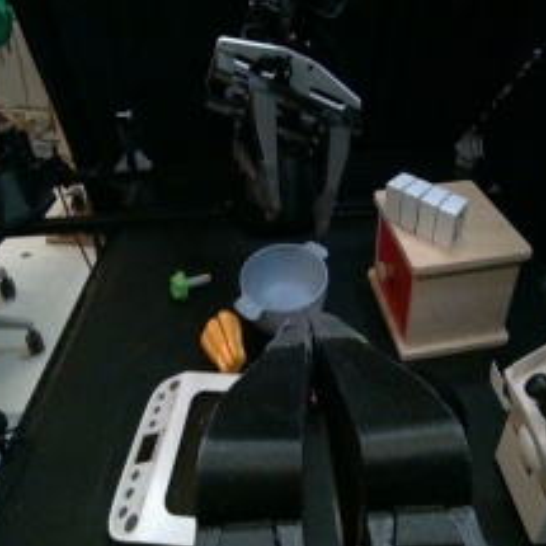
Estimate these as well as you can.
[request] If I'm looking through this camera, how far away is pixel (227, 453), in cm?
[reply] 7.3 cm or so.
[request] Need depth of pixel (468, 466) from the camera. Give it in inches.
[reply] Estimated at 2.8 in.
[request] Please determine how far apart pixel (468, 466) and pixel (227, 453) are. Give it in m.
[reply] Roughly 0.045 m.
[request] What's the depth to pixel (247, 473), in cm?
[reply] 7.1 cm from the camera.
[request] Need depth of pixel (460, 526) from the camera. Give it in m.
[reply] Close to 0.070 m.
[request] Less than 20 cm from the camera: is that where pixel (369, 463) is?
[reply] Yes.
